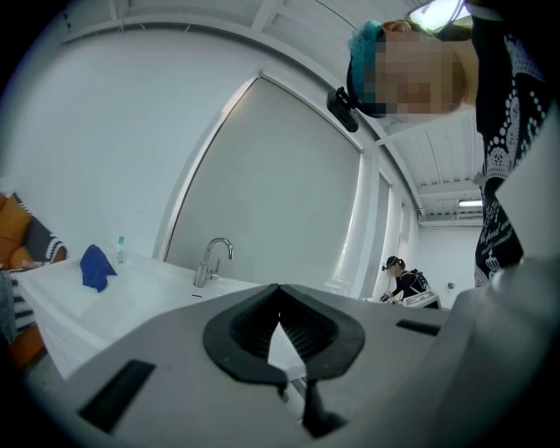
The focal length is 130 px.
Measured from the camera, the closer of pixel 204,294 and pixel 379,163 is pixel 204,294.
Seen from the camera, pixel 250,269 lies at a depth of 890 mm.
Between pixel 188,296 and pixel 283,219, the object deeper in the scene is pixel 283,219.
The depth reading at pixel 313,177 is 1161 mm.
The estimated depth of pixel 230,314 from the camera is 62 mm.
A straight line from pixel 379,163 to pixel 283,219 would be 1686 mm long.
